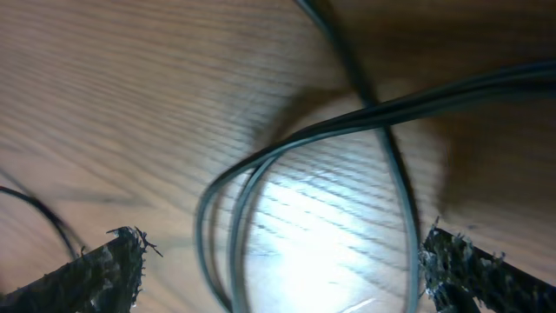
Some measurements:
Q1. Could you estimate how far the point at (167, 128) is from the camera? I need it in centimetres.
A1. 14.8

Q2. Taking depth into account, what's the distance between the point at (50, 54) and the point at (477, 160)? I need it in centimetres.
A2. 22.4

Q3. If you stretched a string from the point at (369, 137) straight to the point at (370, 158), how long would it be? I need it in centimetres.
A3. 0.9

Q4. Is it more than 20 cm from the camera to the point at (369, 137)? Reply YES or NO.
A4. NO

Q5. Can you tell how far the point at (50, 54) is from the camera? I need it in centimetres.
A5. 16.5

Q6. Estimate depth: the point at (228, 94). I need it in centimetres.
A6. 12.9

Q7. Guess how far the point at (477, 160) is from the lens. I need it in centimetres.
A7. 10.0

